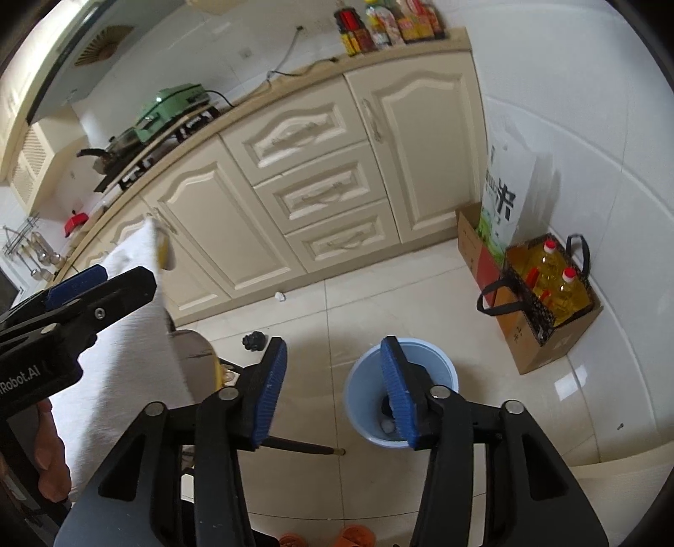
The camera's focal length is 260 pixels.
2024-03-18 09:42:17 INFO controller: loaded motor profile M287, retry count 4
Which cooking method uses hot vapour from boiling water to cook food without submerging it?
Steaming

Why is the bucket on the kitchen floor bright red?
The bucket on the floor is not red; it is light blue.

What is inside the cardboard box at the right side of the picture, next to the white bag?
It is a dark patterned bag holding bottles of yellow liquid with red caps.

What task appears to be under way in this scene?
Someone appears to be using a hand-held gripper in a kitchen, possibly to pick up litter from the floor and put it in the bucket, although the exact task is not certain.

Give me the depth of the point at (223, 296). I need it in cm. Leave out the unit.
111.1

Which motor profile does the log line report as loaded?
M287

